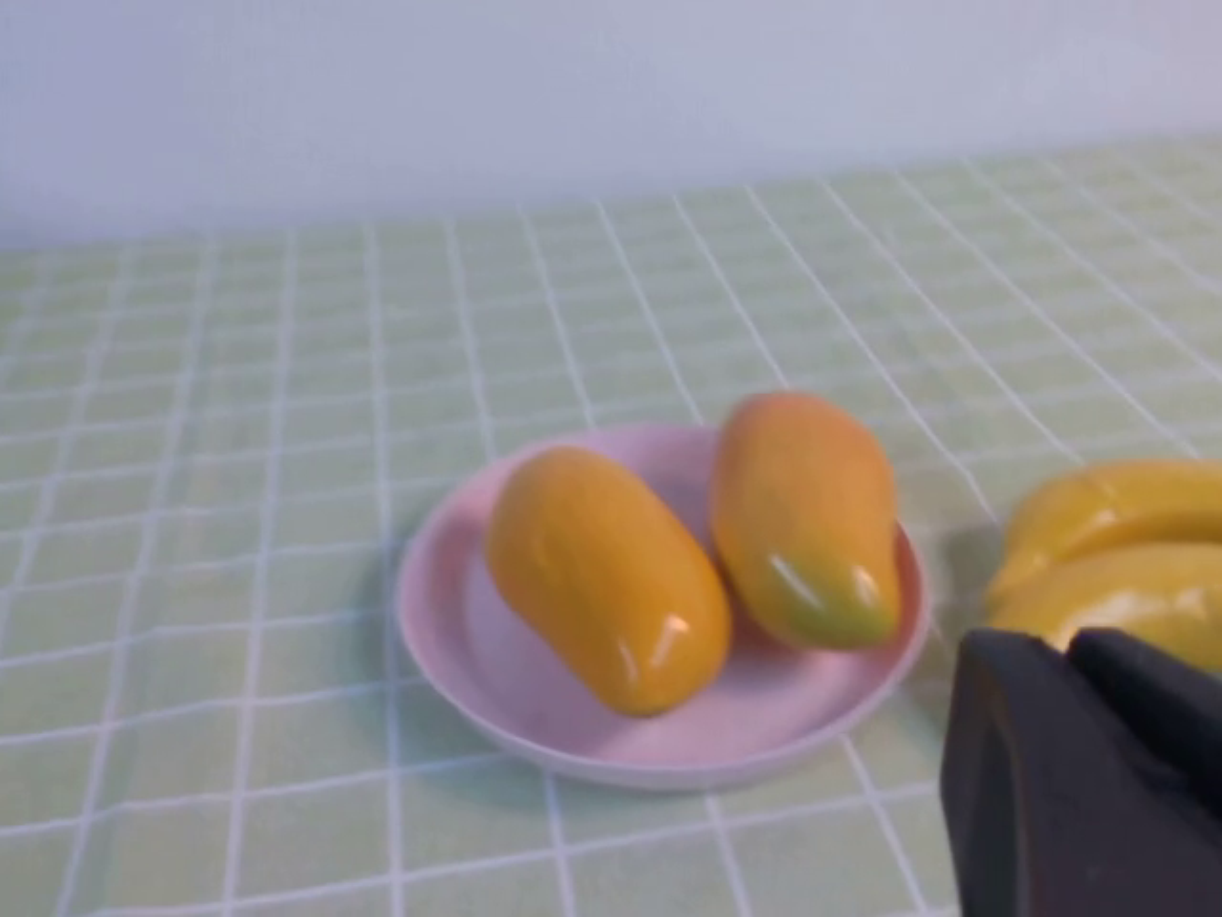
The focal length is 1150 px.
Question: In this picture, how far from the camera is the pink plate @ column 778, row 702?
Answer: I'd say 38.3 cm.

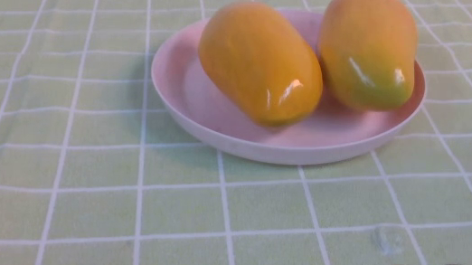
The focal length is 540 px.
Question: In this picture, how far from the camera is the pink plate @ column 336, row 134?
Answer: I'd say 35.4 cm.

